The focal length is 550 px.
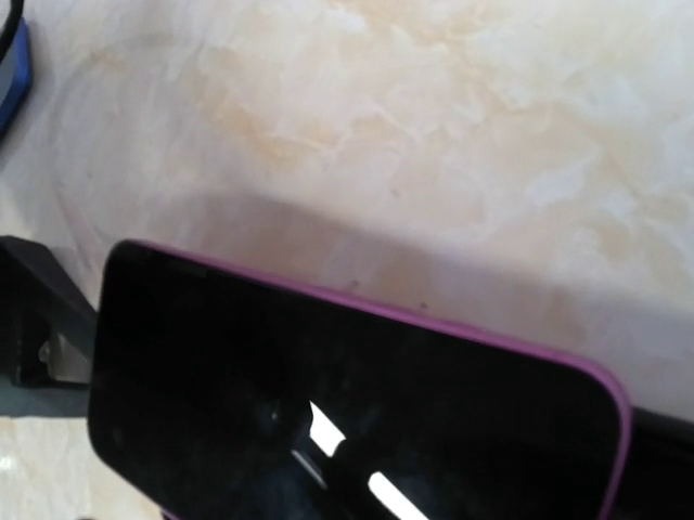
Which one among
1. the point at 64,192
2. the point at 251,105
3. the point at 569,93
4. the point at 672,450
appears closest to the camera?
the point at 672,450

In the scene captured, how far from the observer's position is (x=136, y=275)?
0.149m

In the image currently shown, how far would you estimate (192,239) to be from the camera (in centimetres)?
17.6

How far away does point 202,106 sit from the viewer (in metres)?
0.182

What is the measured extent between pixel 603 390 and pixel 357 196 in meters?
0.079

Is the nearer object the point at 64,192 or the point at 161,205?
the point at 161,205

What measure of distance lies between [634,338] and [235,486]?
0.310 feet

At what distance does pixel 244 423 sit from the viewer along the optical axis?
0.124 meters

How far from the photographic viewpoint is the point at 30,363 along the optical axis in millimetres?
188

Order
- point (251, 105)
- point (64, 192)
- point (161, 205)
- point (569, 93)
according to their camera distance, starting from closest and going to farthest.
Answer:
point (569, 93) < point (251, 105) < point (161, 205) < point (64, 192)

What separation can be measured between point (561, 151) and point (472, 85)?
2.8 centimetres

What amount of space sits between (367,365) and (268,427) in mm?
30

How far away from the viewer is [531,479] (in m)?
0.088

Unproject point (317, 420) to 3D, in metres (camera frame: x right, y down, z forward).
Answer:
(-0.005, 0.033, 0.113)

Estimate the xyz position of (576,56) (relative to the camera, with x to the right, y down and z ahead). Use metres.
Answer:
(0.052, -0.045, 0.112)

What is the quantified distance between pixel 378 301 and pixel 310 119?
5.6 centimetres

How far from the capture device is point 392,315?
10.5 centimetres

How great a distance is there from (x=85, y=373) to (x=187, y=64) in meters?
0.125

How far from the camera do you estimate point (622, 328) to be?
0.101 metres

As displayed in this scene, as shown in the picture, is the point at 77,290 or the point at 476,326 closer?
the point at 476,326

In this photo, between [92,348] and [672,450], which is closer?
[672,450]

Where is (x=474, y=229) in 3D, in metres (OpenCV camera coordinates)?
(0.030, -0.007, 0.122)

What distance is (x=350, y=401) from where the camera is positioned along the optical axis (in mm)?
108
